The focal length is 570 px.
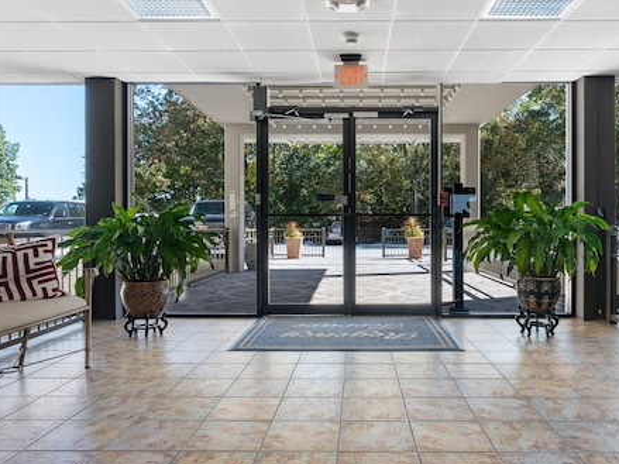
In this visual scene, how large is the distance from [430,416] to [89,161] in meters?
4.71

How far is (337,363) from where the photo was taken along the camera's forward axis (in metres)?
4.10

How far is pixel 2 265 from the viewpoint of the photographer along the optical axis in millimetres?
3720

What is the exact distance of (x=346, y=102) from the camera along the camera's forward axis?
6291mm

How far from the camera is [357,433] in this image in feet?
8.76

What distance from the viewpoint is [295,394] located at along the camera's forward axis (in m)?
3.34

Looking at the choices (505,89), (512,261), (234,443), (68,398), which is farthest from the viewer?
(505,89)

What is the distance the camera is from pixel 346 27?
443 cm

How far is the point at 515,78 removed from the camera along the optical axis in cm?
580

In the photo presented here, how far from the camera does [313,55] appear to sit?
516 centimetres

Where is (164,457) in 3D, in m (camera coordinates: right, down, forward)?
(-0.62, 0.96, 2.46)

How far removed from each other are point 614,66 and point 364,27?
8.76 ft

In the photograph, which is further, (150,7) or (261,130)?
(261,130)

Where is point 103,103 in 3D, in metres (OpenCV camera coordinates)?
(-2.14, -1.34, 6.15)

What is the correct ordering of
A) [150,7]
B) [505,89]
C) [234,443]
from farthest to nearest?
[505,89] → [150,7] → [234,443]

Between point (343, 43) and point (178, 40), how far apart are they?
1.36 meters

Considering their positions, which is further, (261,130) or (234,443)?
(261,130)

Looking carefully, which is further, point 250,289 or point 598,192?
point 250,289

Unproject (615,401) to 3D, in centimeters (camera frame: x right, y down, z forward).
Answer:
(173, 96, 307)

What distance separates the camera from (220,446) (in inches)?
101

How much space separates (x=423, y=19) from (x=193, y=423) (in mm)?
3197

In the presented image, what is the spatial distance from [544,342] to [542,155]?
7.79 feet

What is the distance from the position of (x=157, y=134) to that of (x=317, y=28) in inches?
109
